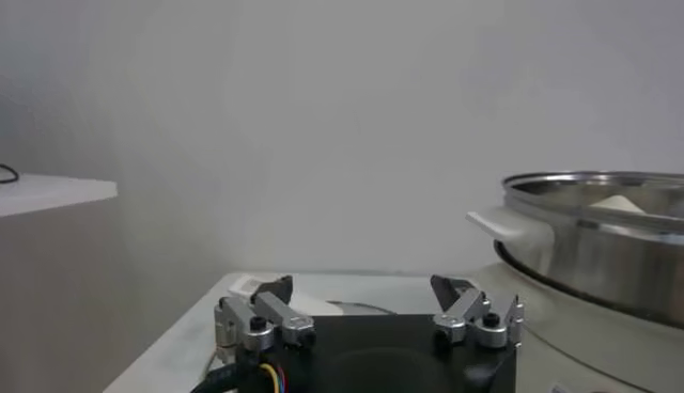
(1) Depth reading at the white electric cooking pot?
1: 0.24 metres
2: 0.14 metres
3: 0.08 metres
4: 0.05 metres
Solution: 1
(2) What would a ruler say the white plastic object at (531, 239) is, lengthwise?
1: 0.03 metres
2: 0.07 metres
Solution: 2
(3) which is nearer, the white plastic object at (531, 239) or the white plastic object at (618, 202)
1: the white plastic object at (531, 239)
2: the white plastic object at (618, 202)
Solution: 1
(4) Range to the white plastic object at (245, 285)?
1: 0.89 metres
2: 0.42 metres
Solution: 2
